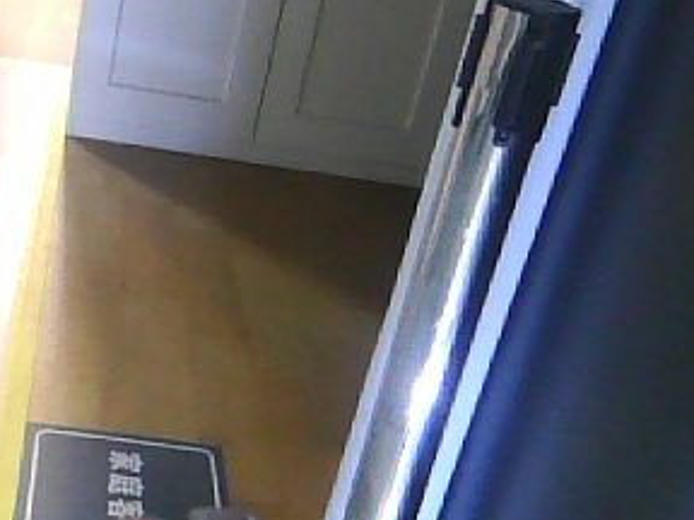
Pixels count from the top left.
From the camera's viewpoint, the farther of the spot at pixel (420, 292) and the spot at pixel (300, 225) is the spot at pixel (300, 225).
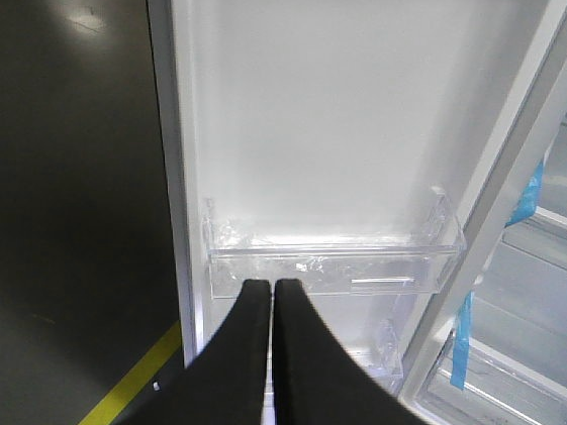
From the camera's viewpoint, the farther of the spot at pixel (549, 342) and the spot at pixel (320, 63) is the spot at pixel (549, 342).
